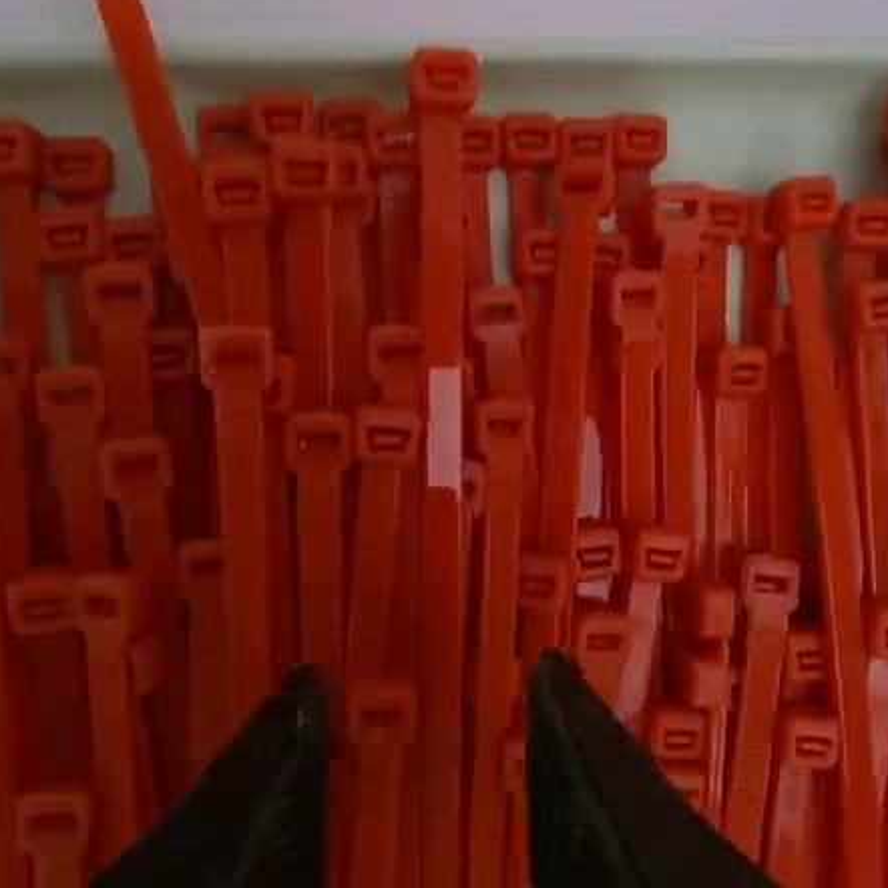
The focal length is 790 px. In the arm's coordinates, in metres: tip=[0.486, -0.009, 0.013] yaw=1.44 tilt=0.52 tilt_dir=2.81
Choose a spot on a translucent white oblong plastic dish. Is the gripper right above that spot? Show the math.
Translucent white oblong plastic dish: at (752, 123)
Going straight down, the gripper lands at: (414, 653)
Gap right in the image ~ 0.058 m
Gap up in the image ~ 0.085 m
Image right, in the arm's axes = (cos(yaw), sin(yaw)) = (cos(1.44), sin(1.44)) = (0.130, 0.991)
Image up, in the arm's axes = (-sin(yaw), cos(yaw)) = (-0.991, 0.130)
Move = gap right * image right + gap up * image up = 0.058 * (0.130, 0.991) + 0.085 * (-0.991, 0.130) = (-0.077, 0.069) m
Target = tip + move = (0.486, -0.009) + (-0.077, 0.069) = (0.409, 0.060) m
Length of the move = sqrt((-0.077)**2 + 0.069**2) = 0.103 m
Lined up (within 0.02 m)? 0.103 >= 0.02, so no
